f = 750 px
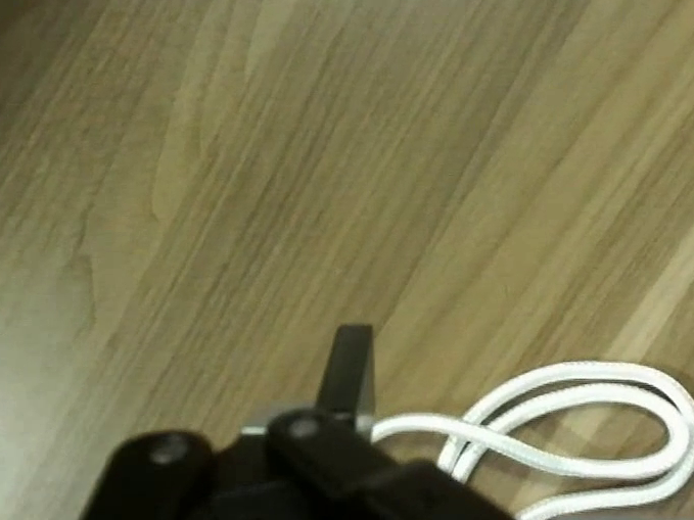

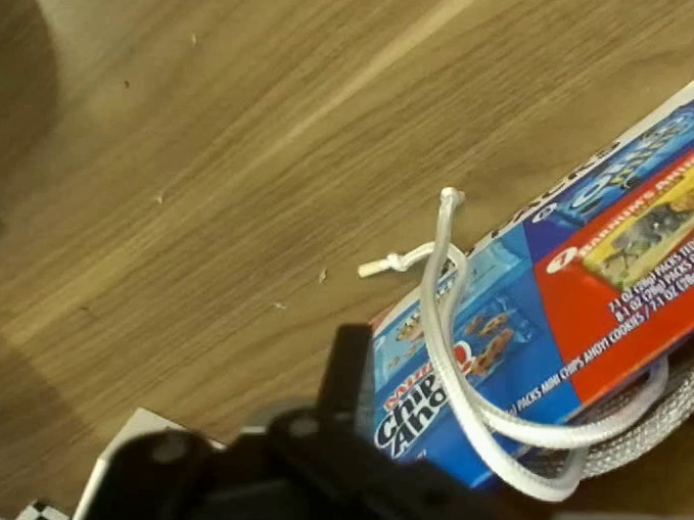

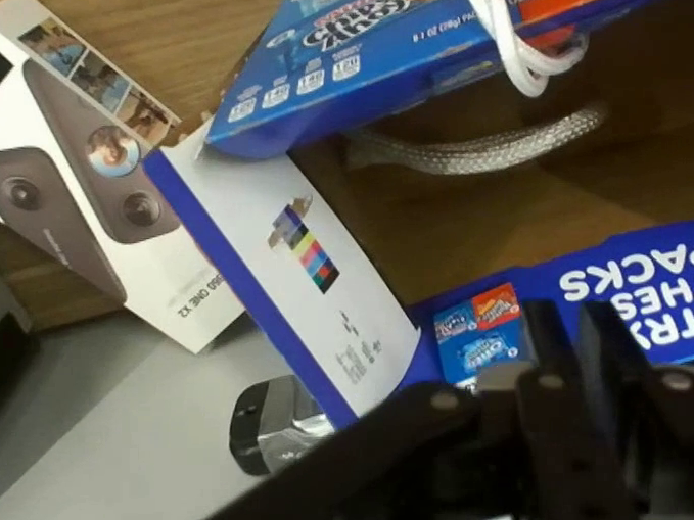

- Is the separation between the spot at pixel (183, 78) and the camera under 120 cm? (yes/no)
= yes
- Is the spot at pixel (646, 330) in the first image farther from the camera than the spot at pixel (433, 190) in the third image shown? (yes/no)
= no
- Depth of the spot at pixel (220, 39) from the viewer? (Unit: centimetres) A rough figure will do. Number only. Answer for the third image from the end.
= 28
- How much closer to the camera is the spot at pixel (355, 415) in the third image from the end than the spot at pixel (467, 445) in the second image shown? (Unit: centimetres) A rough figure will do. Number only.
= 11
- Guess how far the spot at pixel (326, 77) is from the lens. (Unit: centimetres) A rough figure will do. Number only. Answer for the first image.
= 27
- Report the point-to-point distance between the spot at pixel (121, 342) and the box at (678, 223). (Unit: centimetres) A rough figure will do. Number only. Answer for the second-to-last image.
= 36
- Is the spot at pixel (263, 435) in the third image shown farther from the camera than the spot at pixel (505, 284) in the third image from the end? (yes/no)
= yes
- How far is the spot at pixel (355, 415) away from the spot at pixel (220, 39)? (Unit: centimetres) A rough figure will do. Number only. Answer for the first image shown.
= 19
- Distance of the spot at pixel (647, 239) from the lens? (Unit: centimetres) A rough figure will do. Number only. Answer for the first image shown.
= 26
